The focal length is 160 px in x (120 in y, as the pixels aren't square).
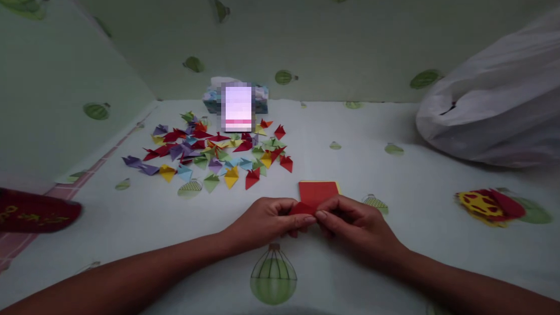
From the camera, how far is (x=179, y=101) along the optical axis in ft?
1.68

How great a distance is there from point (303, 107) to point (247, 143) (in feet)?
0.85

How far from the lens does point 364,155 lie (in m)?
0.37

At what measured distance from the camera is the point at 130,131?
40.3cm

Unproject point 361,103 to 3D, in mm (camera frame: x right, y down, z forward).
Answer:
(261, -228, 531)

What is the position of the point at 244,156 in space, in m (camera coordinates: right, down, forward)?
(-0.082, -0.004, 0.358)

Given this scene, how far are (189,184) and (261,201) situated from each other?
6.88 inches

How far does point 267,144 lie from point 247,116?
0.14 metres

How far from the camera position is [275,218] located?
0.19 meters

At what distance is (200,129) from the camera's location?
0.40 metres

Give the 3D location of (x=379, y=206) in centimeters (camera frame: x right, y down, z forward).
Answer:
(17.8, 11.6, 28.2)

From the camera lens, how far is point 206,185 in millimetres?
299

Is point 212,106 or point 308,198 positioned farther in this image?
point 212,106

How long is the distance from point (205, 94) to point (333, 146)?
38.7cm

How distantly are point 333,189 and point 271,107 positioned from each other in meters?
0.38

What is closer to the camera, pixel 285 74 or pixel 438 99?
pixel 438 99

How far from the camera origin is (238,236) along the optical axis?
173mm

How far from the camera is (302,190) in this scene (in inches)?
11.40

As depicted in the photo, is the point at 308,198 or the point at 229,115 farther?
the point at 229,115

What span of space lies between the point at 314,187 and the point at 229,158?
0.20 m

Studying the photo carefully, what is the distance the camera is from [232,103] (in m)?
0.44
